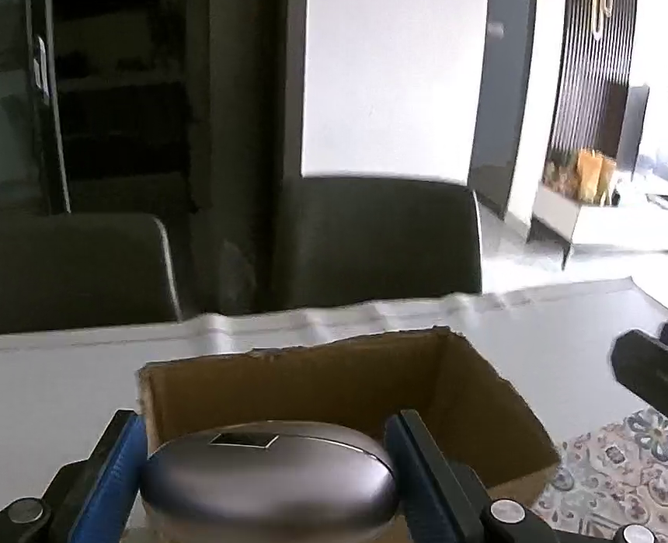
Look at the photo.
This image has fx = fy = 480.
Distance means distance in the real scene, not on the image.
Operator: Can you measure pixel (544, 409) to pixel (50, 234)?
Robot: 66 cm
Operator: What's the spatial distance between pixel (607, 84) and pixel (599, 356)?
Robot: 264 cm
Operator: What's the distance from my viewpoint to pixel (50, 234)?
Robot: 56 cm
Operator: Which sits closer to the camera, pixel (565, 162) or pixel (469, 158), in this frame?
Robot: pixel (469, 158)
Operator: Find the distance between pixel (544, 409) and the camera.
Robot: 50 cm
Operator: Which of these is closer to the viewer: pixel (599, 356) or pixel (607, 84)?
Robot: pixel (599, 356)
